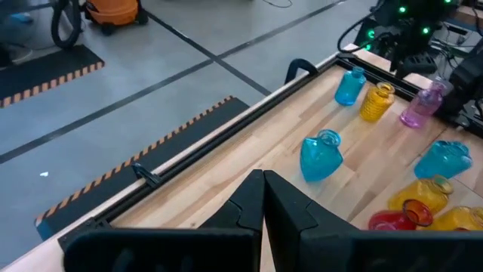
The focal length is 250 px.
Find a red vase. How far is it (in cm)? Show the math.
Pixel: (388, 220)
Edges: (373, 216), (430, 213)
Size in the image = √((430 - 373)² + (216 - 213)²) = 57 px
Physical size ≈ 8.7 cm
Distance from the camera = focal length · physical size / size in the image = 250 · 8.7 / 57 = 38.2 cm
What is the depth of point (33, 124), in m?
1.699
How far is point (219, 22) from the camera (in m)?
2.897
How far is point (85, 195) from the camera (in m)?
1.377
